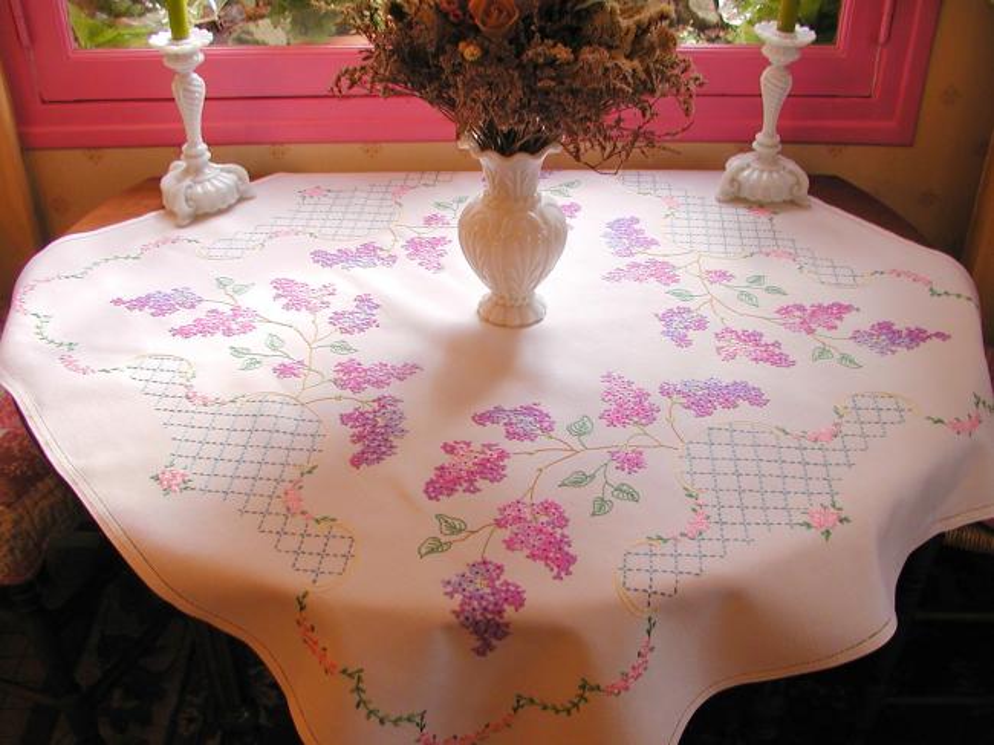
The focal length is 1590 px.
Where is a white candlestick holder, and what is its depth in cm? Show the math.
Pixel: (194, 162)
Edge pixels: (181, 40), (205, 213)
Apparent size = √((205 - 181)² + (213 - 40)²) = 175 px
Actual size ≈ 18.6 cm
Distance = focal length · actual size / apparent size = 1590 · 18.6 / 175 = 169.0 cm
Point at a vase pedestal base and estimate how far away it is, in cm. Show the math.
Pixel: (511, 311)
Edge pixels: (476, 309), (545, 312)
Apparent size = √((545 - 476)² + (312 - 309)²) = 69 px
Actual size ≈ 6.5 cm
Distance = focal length · actual size / apparent size = 1590 · 6.5 / 69 = 149.8 cm
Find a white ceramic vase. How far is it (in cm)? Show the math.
Pixel: (511, 236)
Edge pixels: (509, 156), (513, 326)
Apparent size = √((513 - 509)² + (326 - 156)²) = 170 px
Actual size ≈ 15.5 cm
Distance = focal length · actual size / apparent size = 1590 · 15.5 / 170 = 145.0 cm
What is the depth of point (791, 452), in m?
1.325
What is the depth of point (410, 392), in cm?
140.2
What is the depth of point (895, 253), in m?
1.616
